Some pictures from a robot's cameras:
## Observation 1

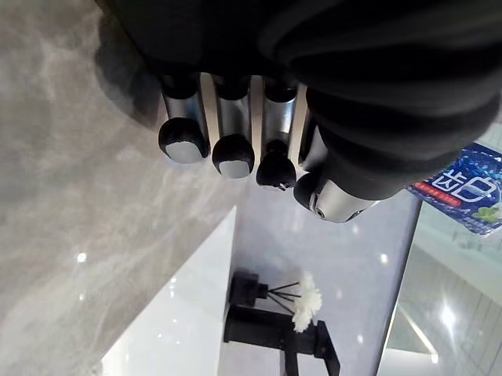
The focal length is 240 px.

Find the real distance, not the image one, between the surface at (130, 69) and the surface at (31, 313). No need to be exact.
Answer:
9cm.
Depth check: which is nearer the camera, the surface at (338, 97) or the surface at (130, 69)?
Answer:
The surface at (338, 97).
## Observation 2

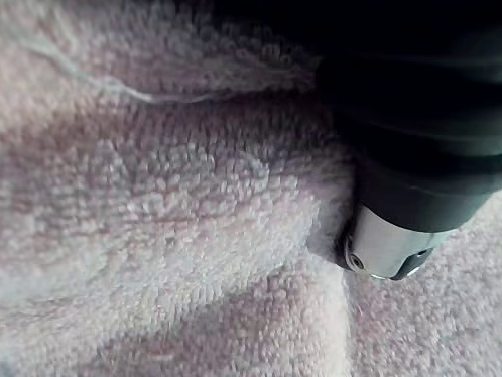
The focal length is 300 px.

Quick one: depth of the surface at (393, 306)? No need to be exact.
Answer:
11cm.
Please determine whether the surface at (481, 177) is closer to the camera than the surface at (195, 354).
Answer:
Yes.
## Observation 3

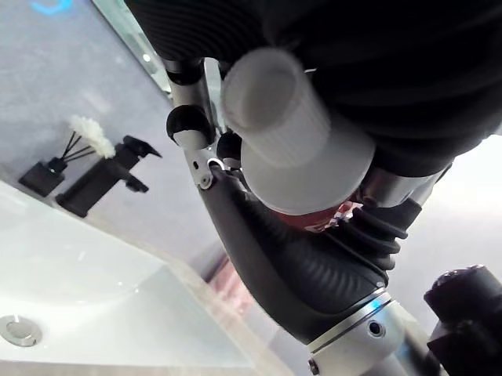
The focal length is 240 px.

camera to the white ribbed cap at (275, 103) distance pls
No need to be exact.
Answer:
6cm.
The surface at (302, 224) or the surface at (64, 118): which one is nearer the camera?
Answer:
The surface at (302, 224).
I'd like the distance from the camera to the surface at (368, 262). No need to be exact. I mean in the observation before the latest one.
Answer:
8cm.
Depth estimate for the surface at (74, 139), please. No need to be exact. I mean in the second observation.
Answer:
8cm.
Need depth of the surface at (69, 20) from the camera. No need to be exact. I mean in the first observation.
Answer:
6cm.
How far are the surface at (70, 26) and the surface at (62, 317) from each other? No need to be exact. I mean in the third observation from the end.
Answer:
9cm.
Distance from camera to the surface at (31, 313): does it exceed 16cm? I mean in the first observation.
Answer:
No.
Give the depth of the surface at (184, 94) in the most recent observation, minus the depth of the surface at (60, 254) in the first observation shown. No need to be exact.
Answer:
4cm.
